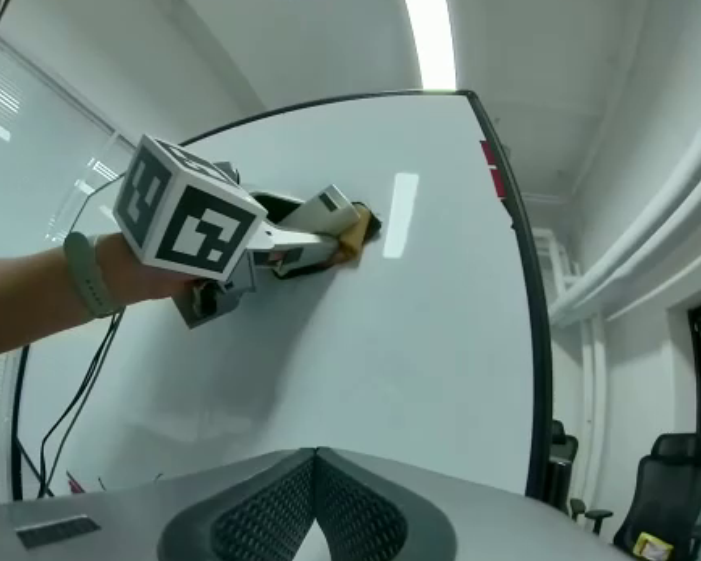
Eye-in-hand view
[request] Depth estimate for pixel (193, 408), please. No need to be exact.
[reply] approx. 221 mm
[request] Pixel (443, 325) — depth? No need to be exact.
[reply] approx. 206 mm
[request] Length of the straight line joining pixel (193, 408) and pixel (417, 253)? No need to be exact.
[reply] approx. 301 mm
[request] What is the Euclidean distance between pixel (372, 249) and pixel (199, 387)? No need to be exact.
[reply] approx. 250 mm
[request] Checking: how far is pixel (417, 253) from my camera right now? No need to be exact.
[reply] approx. 243 mm
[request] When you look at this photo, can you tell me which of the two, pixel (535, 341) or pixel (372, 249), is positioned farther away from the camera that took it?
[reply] pixel (372, 249)
